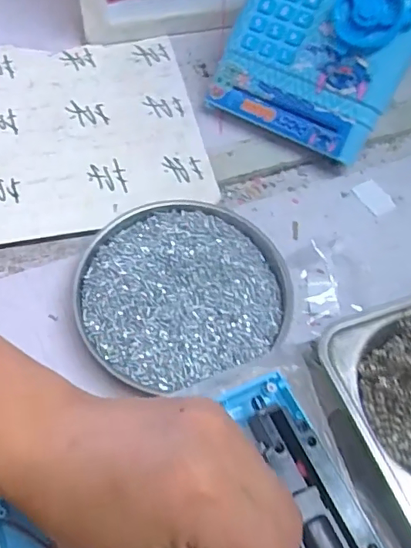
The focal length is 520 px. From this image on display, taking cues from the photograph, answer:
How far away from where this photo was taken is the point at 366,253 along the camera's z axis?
38.9cm

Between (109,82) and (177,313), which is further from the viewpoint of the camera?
(109,82)

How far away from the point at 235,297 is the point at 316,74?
186 mm

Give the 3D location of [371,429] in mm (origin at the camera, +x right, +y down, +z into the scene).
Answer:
(88, 83, 294)

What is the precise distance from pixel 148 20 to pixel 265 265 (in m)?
0.274

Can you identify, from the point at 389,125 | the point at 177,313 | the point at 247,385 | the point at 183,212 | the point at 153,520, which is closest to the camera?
the point at 153,520

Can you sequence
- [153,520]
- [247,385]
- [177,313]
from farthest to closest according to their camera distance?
[177,313] → [247,385] → [153,520]

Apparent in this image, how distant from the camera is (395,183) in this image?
0.422m

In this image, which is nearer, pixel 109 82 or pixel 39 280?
pixel 39 280

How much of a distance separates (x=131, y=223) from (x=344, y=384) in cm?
17.2

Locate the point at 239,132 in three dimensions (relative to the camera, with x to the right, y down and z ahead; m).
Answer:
(0.027, -0.116, 0.430)

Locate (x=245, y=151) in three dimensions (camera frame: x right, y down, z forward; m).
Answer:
(0.032, -0.099, 0.423)

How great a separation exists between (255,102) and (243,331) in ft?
0.625

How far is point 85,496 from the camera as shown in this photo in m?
0.194

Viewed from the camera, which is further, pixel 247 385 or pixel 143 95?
pixel 143 95

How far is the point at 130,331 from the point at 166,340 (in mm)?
23

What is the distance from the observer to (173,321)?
0.332 meters

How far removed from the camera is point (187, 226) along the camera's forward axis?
364mm

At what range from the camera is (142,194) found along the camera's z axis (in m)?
0.390

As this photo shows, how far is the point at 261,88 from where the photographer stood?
410 millimetres

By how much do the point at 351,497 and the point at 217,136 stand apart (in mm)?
282

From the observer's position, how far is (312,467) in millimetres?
261

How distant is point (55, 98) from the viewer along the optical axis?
43.9cm
